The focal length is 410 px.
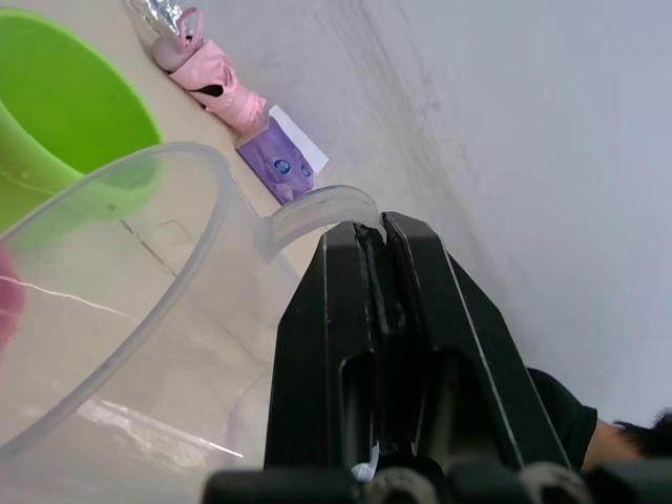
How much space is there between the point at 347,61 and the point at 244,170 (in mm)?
252

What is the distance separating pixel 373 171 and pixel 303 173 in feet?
0.536

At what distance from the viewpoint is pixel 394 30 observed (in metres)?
0.643

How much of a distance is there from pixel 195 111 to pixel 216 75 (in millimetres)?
64

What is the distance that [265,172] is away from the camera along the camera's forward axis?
0.640 metres

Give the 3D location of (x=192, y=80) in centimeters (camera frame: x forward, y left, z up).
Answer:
(52.9, 18.5, 21.8)

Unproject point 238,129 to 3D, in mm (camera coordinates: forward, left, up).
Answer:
(634, 150, 184)

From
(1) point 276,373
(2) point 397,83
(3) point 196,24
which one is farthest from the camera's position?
(2) point 397,83

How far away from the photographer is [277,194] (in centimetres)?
66.8

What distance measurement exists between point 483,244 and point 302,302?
2.751 feet

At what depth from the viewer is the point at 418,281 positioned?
64mm

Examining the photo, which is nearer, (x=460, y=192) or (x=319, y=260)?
(x=319, y=260)

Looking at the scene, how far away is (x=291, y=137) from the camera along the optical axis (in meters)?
0.662

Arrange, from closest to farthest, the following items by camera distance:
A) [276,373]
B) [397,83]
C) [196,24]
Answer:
[276,373] → [196,24] → [397,83]

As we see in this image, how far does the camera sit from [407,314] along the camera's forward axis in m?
0.063

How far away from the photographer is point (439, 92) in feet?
2.271

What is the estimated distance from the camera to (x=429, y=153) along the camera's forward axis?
0.755 metres

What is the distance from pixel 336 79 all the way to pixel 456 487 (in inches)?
27.91

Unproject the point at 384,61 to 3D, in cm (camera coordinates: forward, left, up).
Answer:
(67.4, -8.1, 30.9)

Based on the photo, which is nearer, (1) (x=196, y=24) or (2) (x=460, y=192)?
(1) (x=196, y=24)

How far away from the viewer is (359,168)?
773 mm

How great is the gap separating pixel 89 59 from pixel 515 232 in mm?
783

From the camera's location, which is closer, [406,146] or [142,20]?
[142,20]
